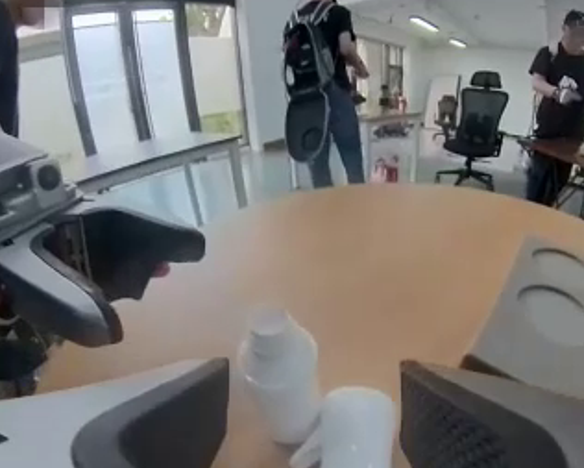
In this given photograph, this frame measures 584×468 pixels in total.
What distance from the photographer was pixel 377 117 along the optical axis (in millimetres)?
2070

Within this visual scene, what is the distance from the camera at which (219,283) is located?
42.4 centimetres

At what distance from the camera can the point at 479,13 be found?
3390mm

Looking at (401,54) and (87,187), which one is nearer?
(87,187)

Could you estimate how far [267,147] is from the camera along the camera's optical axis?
507.9 cm

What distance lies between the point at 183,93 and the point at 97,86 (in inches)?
51.06

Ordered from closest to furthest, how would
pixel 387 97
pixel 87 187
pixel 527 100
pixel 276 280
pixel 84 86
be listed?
pixel 276 280 → pixel 87 187 → pixel 387 97 → pixel 84 86 → pixel 527 100

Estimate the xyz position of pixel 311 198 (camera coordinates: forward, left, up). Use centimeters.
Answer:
(67.2, -4.7, 8.5)

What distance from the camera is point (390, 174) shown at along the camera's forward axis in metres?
2.327

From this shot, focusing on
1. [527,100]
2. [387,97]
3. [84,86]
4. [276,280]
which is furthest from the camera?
[527,100]

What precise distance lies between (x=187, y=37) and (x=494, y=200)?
474.0cm

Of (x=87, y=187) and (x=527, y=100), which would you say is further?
(x=527, y=100)

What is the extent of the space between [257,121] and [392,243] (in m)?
4.805

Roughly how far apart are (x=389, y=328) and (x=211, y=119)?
4.852 meters

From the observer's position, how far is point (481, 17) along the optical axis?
11.592 feet

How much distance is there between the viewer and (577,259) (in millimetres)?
258

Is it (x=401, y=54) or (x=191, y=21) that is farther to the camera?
(x=401, y=54)

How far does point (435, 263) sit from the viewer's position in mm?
416

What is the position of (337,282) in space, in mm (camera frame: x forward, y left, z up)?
(403, -66, -71)

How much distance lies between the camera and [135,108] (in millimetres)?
3576

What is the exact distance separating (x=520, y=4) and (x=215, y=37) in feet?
15.636

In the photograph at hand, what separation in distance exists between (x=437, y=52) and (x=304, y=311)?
29.167 ft

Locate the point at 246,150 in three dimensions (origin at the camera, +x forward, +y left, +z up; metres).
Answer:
(5.089, 0.861, 1.549)
